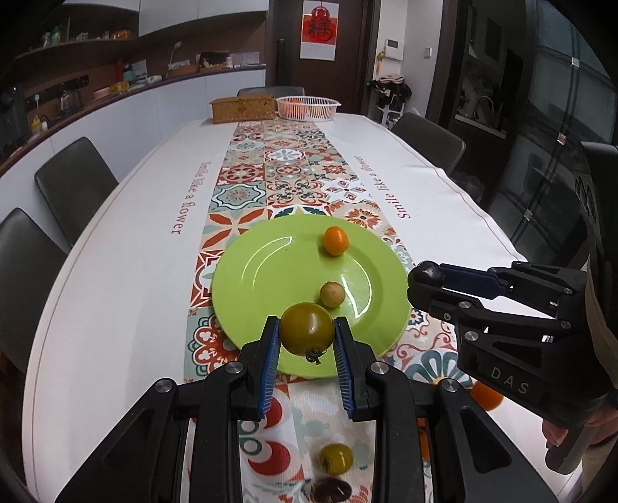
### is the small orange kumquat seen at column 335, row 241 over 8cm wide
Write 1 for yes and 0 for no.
0

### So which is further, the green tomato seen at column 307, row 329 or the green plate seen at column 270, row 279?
The green plate

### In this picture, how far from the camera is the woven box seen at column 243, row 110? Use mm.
~767mm

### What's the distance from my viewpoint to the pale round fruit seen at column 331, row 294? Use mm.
~232mm

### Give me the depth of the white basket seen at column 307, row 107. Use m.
~0.756m

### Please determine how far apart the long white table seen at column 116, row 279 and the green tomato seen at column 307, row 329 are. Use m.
~0.306m

